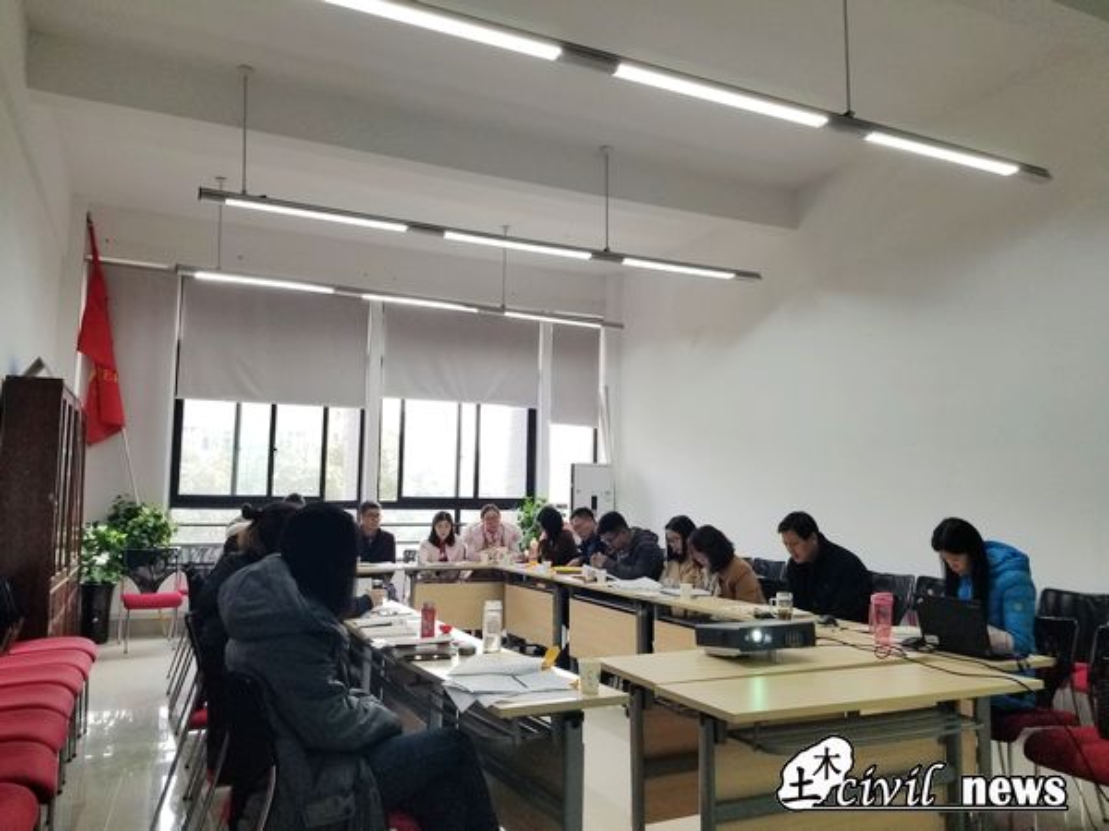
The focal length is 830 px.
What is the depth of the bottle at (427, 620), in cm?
351.7
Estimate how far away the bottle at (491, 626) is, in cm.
333.9
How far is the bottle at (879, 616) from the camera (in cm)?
325.1
